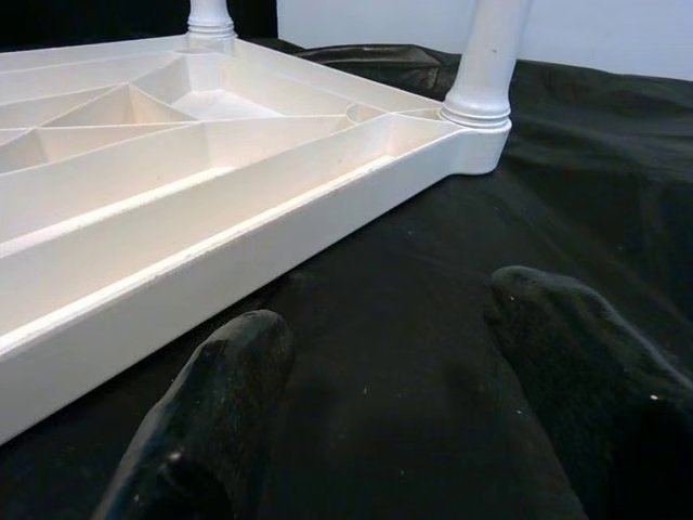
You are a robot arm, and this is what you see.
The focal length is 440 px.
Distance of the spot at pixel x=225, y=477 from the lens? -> Approx. 0.063 m
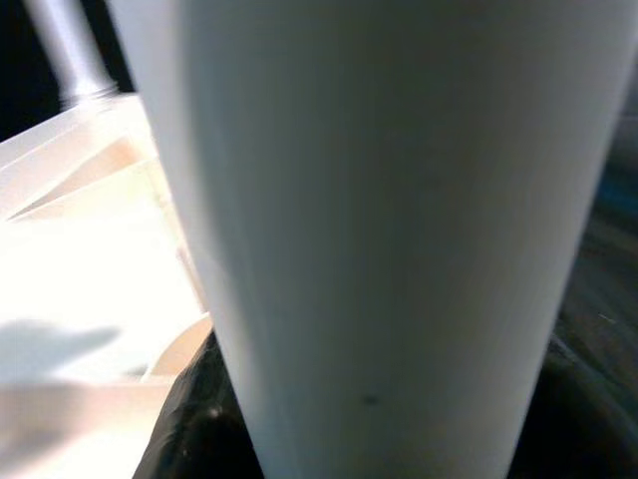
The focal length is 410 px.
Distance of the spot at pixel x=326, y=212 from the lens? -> Approx. 0.045 m
